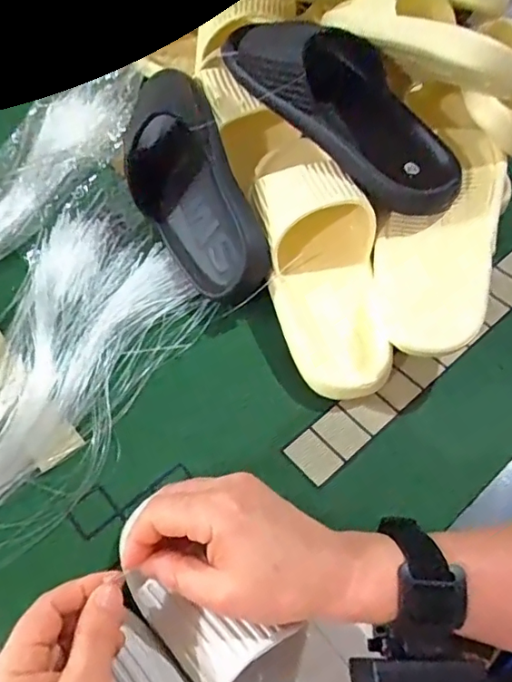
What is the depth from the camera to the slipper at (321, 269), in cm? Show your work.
Edges: (299, 138), (351, 400)
Physical span across the view ≈ 23.2 cm
Apparent span = √((351 − 299)² + (400 − 138)²) = 267 px
Focal length ≈ 540 px
Distance from the camera = focal length × physical span / apparent span = 540 × 23.2 / 267 = 46.9 cm
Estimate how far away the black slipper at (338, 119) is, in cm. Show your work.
Edges: (247, 25), (451, 205)
Physical span across the view ≈ 24.3 cm
Apparent span = √((451 − 247)² + (205 − 25)²) = 272 px
Distance from the camera = focal length × physical span / apparent span = 540 × 24.3 / 272 = 48.2 cm
